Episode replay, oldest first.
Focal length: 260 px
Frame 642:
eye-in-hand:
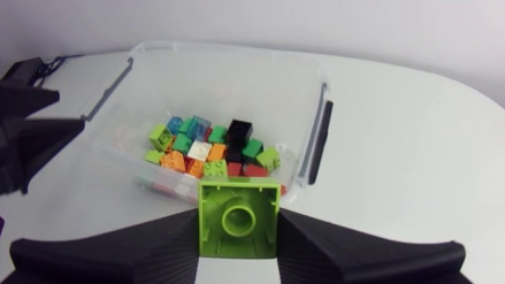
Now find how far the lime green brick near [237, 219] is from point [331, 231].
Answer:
~1.7 inches
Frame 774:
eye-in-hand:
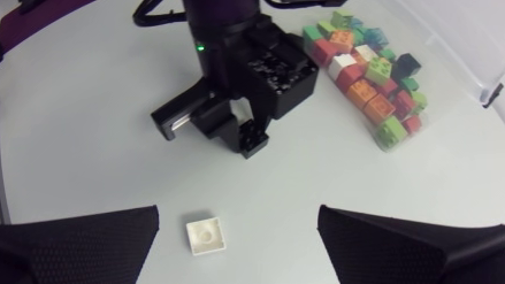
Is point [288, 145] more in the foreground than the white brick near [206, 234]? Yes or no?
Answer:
no
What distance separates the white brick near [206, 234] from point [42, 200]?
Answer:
Roughly 8.4 inches.
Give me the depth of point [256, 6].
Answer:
Somewhere near 7.0 inches.
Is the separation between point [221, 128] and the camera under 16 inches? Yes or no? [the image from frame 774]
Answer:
yes
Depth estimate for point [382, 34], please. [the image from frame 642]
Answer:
Looks like 19.5 inches.
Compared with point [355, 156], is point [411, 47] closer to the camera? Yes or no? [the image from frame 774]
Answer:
yes
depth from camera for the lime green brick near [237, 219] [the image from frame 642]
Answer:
Roughly 3.9 inches.
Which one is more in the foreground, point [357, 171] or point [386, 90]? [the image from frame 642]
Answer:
It looks like point [357, 171] is nearer.
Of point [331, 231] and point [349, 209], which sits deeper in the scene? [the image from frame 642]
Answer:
Looks like point [349, 209].
